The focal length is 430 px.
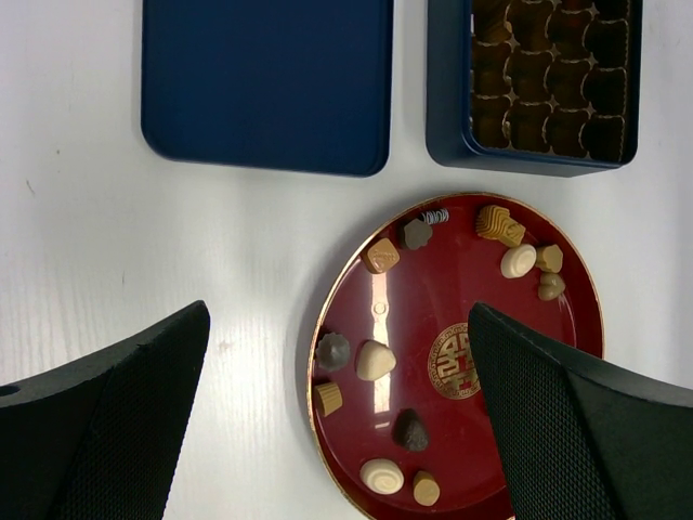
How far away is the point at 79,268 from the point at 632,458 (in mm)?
318

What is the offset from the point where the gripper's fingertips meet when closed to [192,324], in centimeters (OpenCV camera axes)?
(-4.5, 0.1, -1.6)

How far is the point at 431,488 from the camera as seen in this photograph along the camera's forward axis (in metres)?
0.362

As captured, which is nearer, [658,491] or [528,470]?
[658,491]

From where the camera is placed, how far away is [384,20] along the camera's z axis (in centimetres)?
35.6

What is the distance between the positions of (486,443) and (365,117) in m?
0.317

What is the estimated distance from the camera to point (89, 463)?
7.9 cm

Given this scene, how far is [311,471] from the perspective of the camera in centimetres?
34.7

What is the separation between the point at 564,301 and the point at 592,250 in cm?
6.7

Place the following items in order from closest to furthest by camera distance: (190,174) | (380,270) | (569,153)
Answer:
(190,174) → (380,270) → (569,153)

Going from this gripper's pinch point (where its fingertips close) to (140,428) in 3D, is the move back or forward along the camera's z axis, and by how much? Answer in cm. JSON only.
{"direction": "back", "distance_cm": 5.0}

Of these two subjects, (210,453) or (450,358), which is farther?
(450,358)

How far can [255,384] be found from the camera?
0.329 m

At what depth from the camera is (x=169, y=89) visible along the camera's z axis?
0.990 ft

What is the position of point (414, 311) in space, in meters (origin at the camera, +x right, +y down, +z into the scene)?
(0.058, 0.043, 0.369)

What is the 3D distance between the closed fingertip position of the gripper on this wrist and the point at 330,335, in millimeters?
181

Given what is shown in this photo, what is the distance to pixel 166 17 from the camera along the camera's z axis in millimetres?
300

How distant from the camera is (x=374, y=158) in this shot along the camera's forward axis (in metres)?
0.356

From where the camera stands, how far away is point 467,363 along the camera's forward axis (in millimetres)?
389

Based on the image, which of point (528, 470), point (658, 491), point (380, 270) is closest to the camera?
point (658, 491)

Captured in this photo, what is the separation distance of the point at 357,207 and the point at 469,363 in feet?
0.580

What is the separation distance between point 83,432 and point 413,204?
322mm

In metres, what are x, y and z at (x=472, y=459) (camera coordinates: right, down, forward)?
(0.117, 0.185, 0.395)

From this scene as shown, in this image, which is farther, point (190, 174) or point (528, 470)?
point (190, 174)

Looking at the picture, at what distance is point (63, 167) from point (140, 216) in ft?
0.185

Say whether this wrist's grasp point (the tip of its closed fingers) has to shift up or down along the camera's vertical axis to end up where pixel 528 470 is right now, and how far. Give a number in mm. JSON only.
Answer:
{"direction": "down", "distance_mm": 33}

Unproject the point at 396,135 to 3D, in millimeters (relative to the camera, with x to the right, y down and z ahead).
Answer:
(42, -108, 363)
